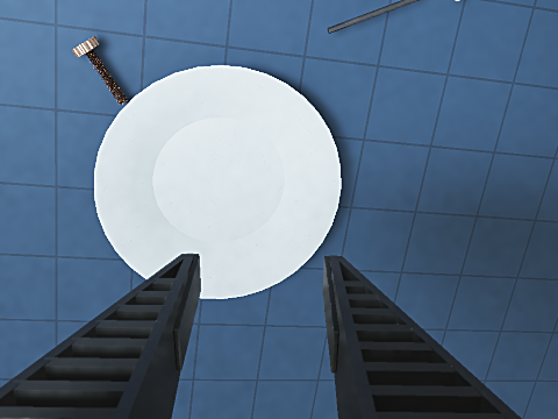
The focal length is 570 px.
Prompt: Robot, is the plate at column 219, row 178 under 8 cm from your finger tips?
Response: no

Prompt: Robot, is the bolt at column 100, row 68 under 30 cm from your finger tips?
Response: yes

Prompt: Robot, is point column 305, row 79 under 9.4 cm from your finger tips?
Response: no

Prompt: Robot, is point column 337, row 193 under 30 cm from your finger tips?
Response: yes

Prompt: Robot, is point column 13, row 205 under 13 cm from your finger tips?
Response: no

